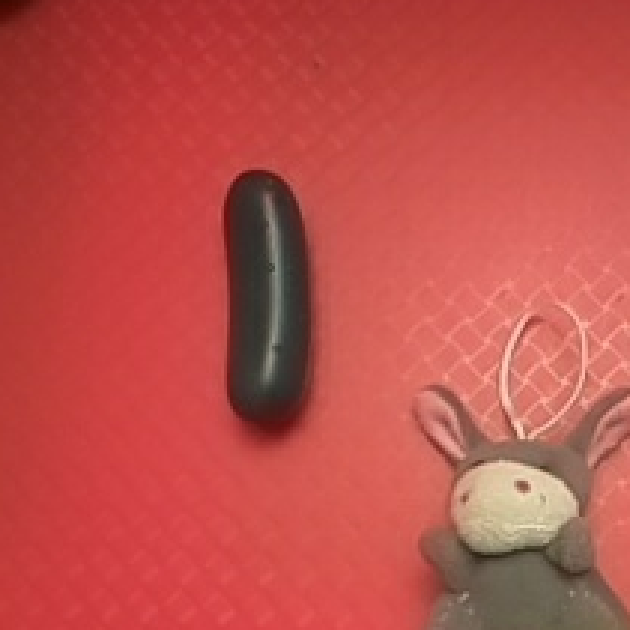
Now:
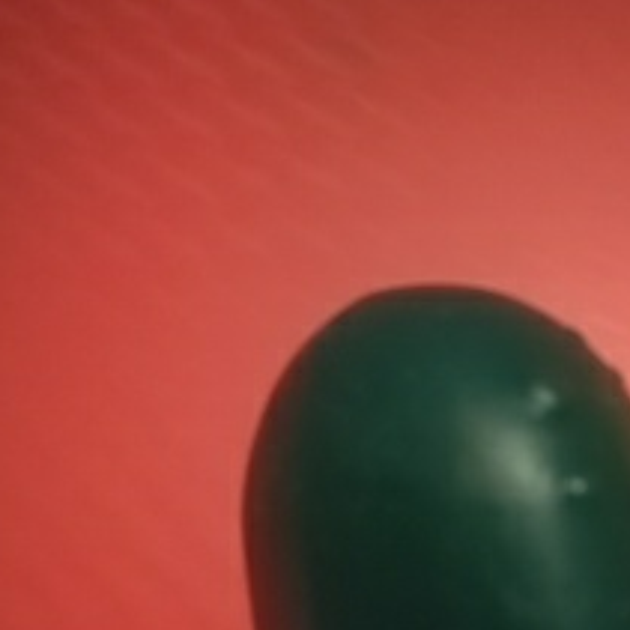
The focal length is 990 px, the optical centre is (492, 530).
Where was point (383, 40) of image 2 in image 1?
[335, 60]
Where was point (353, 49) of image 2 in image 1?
[318, 65]
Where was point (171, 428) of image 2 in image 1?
[205, 277]
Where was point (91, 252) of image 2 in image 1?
[163, 177]
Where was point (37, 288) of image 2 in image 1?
[132, 196]
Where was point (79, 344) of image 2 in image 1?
[155, 229]
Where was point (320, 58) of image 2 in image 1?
[298, 69]
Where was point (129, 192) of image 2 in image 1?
[186, 144]
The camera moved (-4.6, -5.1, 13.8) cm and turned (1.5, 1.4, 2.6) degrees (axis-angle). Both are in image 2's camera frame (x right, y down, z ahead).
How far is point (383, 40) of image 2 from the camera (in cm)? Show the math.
Match in image 1: (335, 60)
Lens distortion: too large to triangulate
Estimated depth ≈ 18.7 cm
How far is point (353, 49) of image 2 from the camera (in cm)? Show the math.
Match in image 1: (318, 65)
Lens distortion: too large to triangulate
Estimated depth ≈ 18.7 cm
